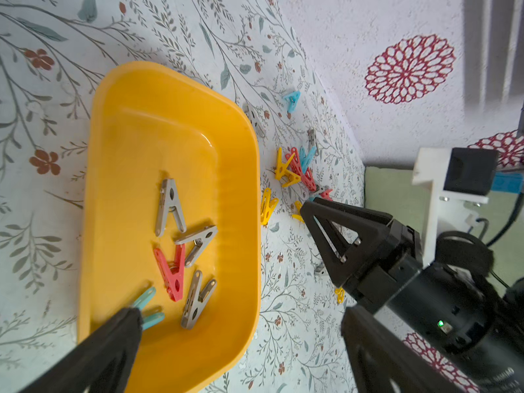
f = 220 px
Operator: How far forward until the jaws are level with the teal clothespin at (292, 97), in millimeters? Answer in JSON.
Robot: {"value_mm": 410}
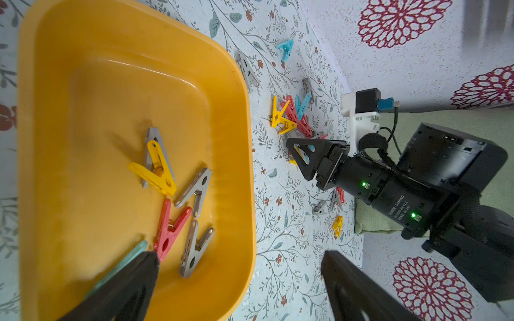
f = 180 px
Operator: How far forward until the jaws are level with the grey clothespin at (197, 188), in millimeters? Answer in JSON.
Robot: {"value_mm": 107}
